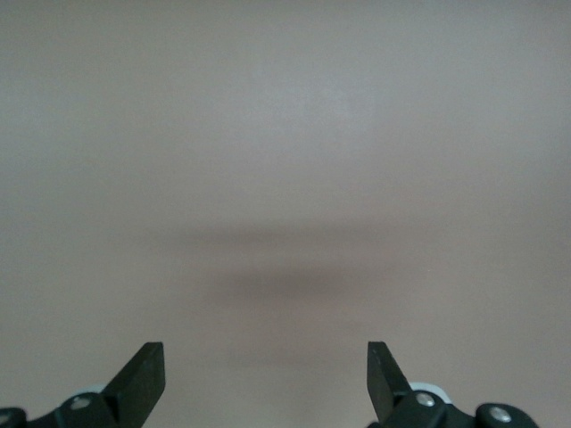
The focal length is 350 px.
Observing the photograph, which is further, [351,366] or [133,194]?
[351,366]

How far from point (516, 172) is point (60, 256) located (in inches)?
29.88

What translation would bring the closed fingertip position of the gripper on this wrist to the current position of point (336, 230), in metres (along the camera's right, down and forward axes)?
(0.089, -0.042, 0.399)

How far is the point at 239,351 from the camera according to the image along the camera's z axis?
60.2cm

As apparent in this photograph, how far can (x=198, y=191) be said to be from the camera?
1.824 feet

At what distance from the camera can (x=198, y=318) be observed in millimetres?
593

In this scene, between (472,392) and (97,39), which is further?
(472,392)

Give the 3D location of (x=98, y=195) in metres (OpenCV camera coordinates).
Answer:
(-0.309, -0.036, 0.560)

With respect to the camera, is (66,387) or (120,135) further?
(66,387)

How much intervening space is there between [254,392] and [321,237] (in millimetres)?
307

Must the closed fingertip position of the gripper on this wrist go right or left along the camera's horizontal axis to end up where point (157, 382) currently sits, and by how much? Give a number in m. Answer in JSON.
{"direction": "left", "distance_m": 0.045}

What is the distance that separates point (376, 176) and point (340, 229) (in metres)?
0.10

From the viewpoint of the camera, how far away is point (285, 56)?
51.9cm

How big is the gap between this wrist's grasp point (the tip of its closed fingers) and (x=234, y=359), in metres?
0.49

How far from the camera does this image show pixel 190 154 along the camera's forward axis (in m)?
0.55

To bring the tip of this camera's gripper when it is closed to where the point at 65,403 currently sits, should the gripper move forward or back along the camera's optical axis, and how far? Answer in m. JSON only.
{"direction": "back", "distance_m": 0.060}

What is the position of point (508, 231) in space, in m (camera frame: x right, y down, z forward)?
(0.359, 0.022, 0.560)

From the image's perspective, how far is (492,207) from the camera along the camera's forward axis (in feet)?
1.82

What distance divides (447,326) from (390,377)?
1.784 ft

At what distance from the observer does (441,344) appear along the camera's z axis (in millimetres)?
595

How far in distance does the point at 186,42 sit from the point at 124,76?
0.361 ft

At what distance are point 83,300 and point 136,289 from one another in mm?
96

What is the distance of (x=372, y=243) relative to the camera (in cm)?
56.7

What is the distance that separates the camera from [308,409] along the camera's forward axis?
0.62 meters

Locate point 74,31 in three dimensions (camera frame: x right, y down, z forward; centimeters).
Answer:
(-32.2, -28.1, 51.7)
